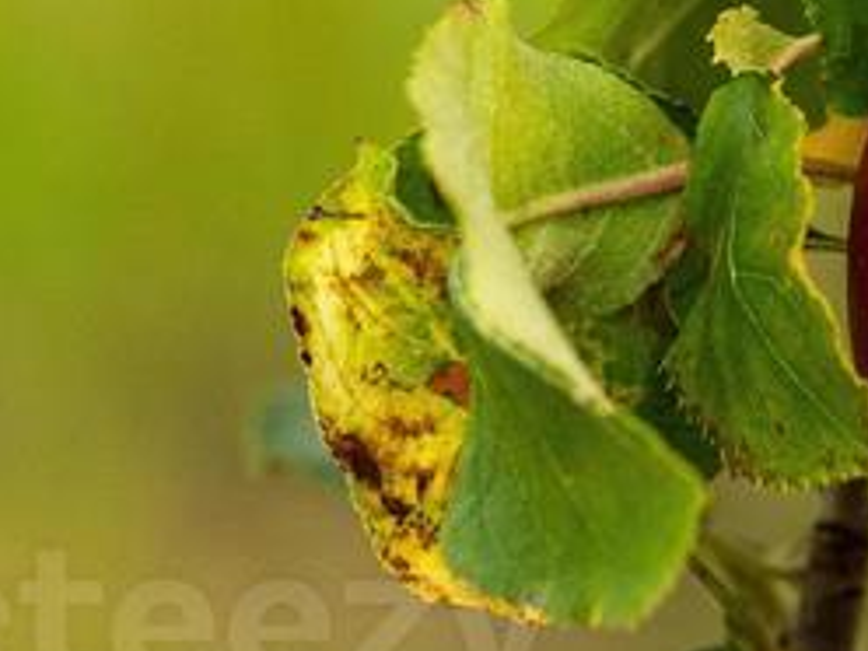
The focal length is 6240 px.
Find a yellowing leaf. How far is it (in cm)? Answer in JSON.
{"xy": [386, 369], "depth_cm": 46.0}
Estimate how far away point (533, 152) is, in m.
0.46
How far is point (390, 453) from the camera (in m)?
0.46
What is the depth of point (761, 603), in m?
0.53
